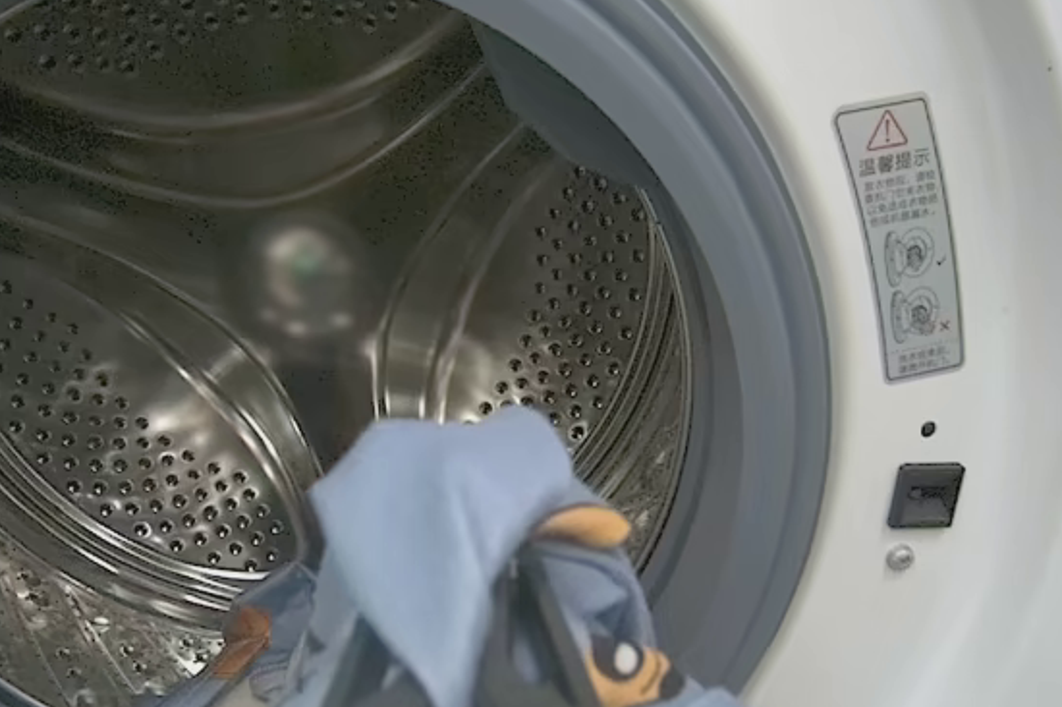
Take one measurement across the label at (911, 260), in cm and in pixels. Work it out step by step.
Physical span ~ 8.4 cm
Endpoints: (880, 104), (933, 371)
Apparent span = sqrt((933 - 880)**2 + (371 - 104)**2) = 272 px
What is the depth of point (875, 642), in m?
0.327
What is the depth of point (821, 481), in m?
0.301
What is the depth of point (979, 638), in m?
0.319
